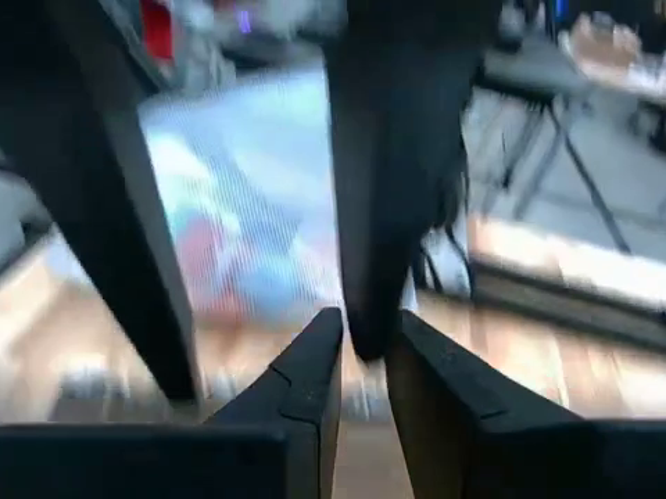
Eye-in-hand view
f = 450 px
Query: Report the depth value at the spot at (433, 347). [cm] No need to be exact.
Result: 8 cm
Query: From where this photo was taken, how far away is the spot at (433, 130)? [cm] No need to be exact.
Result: 8 cm
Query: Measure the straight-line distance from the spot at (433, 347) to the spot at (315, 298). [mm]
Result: 354 mm
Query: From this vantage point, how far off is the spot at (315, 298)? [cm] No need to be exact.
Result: 43 cm
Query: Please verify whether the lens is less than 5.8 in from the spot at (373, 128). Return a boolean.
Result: true
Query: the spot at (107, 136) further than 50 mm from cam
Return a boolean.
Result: true
